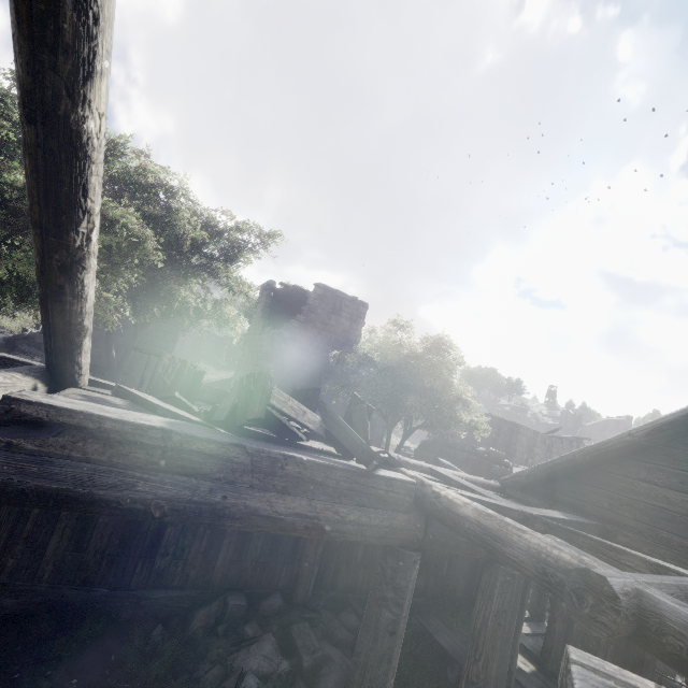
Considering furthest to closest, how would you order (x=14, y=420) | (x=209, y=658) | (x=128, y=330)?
(x=128, y=330) > (x=209, y=658) > (x=14, y=420)

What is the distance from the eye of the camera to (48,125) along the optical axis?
2.16 m

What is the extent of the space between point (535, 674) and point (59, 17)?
10.5m

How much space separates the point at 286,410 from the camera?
12.6 feet

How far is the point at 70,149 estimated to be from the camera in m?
2.28

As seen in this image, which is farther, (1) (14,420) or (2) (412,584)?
(2) (412,584)

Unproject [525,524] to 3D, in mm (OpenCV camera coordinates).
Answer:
(2795, 2779, 5309)

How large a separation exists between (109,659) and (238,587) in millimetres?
1901

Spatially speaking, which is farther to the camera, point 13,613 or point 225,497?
point 13,613

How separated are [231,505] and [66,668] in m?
3.76

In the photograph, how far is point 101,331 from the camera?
16281 millimetres

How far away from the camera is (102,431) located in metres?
2.97

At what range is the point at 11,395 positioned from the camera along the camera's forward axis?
8.96ft

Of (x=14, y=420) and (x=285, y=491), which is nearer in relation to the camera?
(x=14, y=420)

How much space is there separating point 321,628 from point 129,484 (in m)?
4.78

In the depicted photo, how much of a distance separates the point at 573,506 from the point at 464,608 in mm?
3362

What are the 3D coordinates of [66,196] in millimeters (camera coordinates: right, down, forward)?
(-2032, -1081, 2516)

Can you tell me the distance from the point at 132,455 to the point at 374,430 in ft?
76.4

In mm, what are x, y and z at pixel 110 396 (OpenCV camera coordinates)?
(-3205, 715, 4715)

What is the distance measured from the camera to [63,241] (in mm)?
2807

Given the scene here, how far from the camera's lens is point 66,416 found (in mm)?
2859

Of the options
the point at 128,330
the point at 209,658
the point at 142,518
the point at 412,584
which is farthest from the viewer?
the point at 128,330

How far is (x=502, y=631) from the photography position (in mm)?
5031
